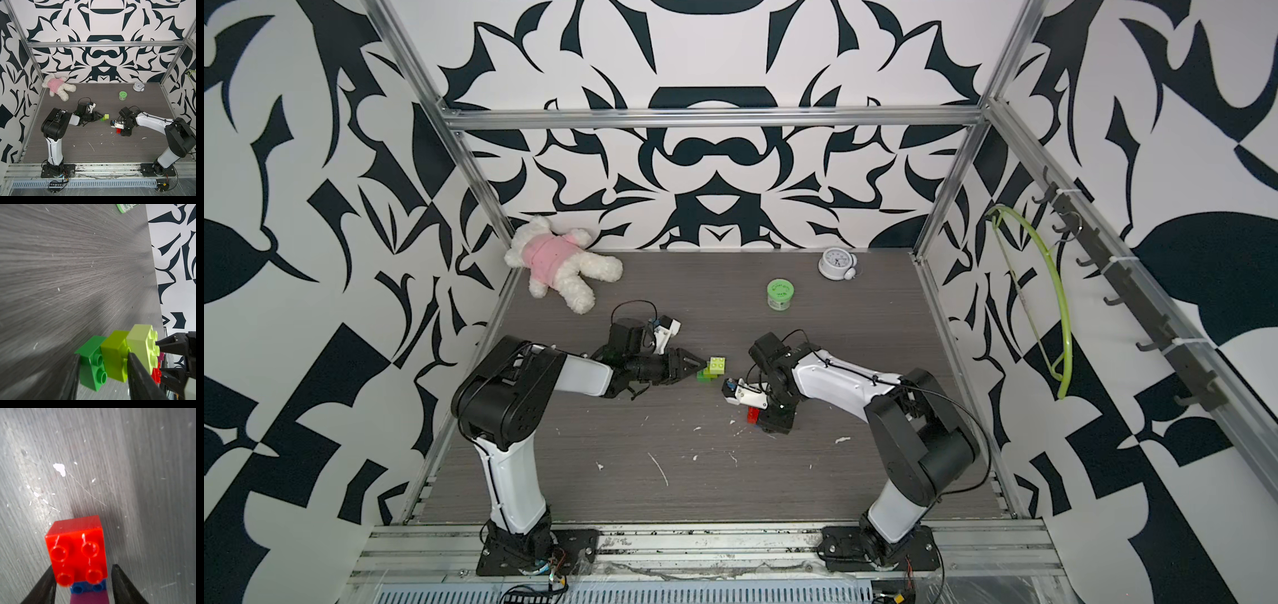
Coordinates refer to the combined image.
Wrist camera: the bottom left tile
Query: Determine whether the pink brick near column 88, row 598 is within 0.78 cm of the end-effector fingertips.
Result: No.
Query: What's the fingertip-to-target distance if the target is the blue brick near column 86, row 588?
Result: Something like 1.3 cm.
